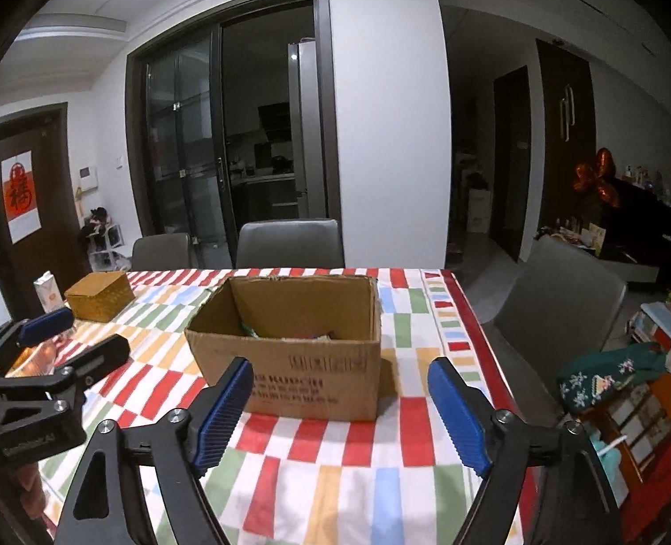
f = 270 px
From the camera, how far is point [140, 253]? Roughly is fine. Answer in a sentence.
Measured from the camera, point [140, 253] is 94 centimeters away.
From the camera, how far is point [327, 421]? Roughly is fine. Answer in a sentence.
Measured from the camera, point [327, 421] is 33 centimeters away.
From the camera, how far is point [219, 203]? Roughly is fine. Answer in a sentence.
Measured from the camera, point [219, 203] is 170 centimeters away.
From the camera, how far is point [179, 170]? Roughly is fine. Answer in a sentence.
Measured from the camera, point [179, 170] is 161 centimeters away.
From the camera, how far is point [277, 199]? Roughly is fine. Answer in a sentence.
Measured from the camera, point [277, 199] is 350 centimeters away.
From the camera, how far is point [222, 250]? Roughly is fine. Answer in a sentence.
Measured from the camera, point [222, 250] is 187 centimeters away.
